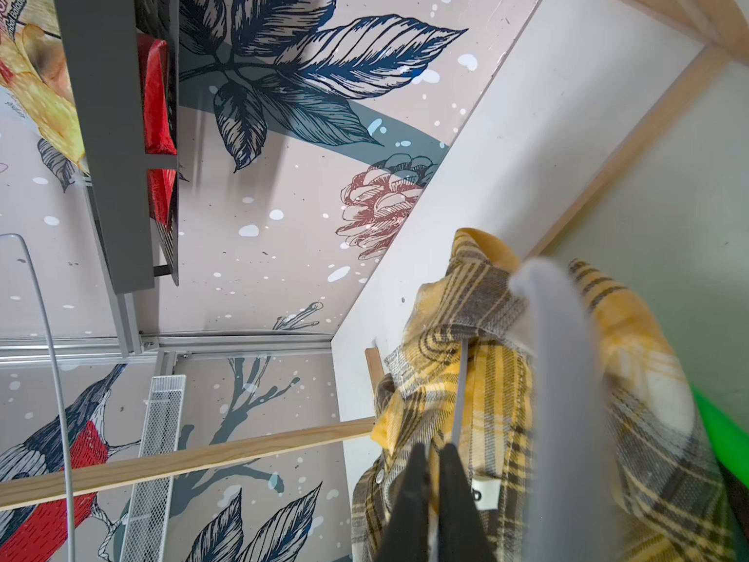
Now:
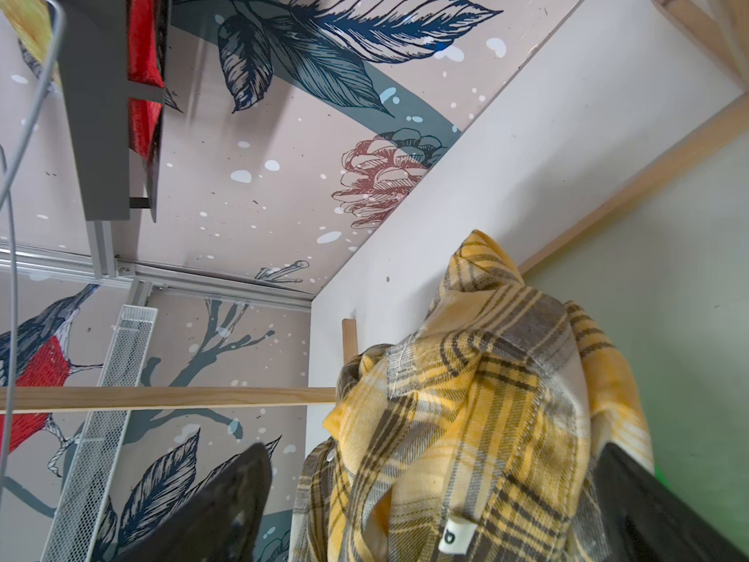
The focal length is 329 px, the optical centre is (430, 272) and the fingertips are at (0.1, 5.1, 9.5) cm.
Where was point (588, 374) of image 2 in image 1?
[601, 317]
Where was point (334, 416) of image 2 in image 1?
[379, 426]
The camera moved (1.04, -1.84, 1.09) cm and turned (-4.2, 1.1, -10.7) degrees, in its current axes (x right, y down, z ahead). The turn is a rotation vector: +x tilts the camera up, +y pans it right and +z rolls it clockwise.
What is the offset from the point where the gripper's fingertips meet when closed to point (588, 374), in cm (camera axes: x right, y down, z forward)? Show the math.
In image 1: (601, 317)
Lens distortion: small, but non-square pixels can throw off triangulation
Depth ≈ 15.2 cm
Right of the camera ≈ 7.3 cm
Down from the camera ≈ 4.4 cm
Offset = (right, down, depth) - fingertips = (7.3, 4.4, 15.2) - (0.1, 5.1, 9.5) = (7.2, -0.7, 5.7) cm
Would closing now pinch that exact spot? no
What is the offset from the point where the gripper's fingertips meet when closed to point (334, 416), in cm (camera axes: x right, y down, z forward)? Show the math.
In image 1: (379, 426)
Lens distortion: small
Corrected for the turn = (379, 426) rotated by (4.2, -1.1, 10.7) degrees = (349, 386)
Shift in y = 386 - 416 = -30 px
Pixels from centre = 386 - 272 = 114 px
Depth = (focal length · move down - pixels from centre · move ahead) / shift = (329 · (-1.84) - 114 · 1.09) / (-30) = (-605.36 - 124.26) / (-30) = -729.62 / (-30) = 24.3 cm
Right of the camera ≈ -7.2 cm
Down from the camera ≈ 10.0 cm
Offset = (right, down, depth) - fingertips = (-7.2, 10.0, 24.3) - (0.1, 5.1, 9.5) = (-7.3, 4.9, 14.8) cm
Would closing now pinch that exact spot? no
